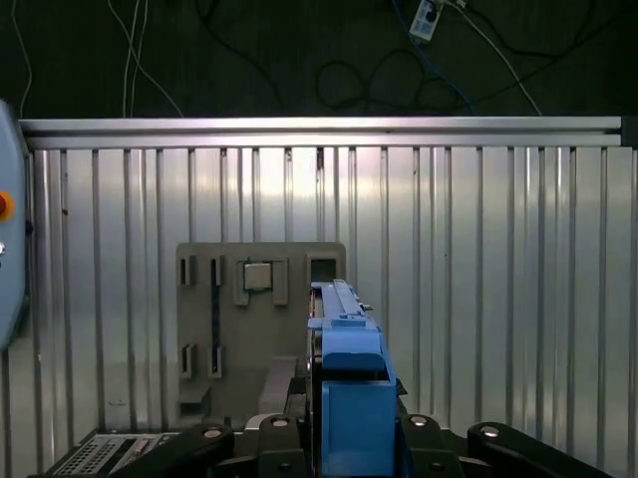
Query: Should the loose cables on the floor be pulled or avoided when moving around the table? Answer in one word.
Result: Avoided
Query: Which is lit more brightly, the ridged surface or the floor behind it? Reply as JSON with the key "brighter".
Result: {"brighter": "ridged surface"}
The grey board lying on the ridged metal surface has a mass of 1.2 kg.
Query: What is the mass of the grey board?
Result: 1.2 kg
Query: Depth estimate for the dark floor at pixel 224,85, please. Give it in inches. A rough figure will do. Answer in a sentence.
Result: The estimated depth of the dark floor at pixel 224,85 from the camera is 51 inches.
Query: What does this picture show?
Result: A view from above of a ridged metal work surface with a grey fixture board on it, a blue object and black gripper parts in the foreground, and cables on a dark floor beyond.
